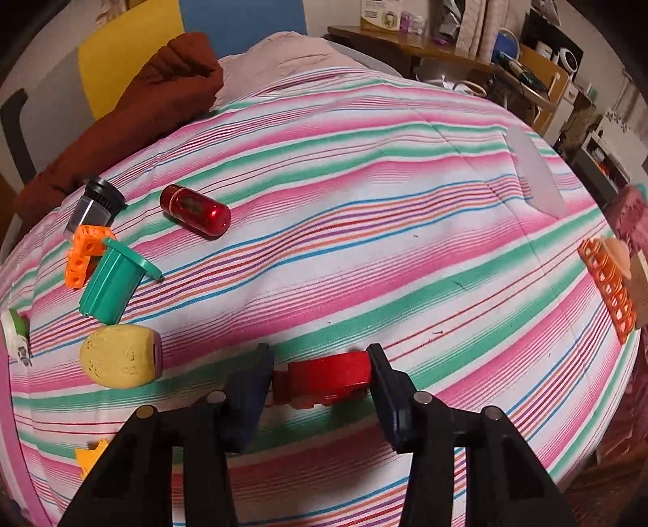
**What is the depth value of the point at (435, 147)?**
Seen from the camera, the point at (435, 147) lies at a depth of 23.5 centimeters.

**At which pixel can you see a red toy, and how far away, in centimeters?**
(324, 379), 10.6 centimeters

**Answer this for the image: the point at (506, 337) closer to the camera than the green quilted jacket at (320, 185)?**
I can't find the green quilted jacket in this picture.

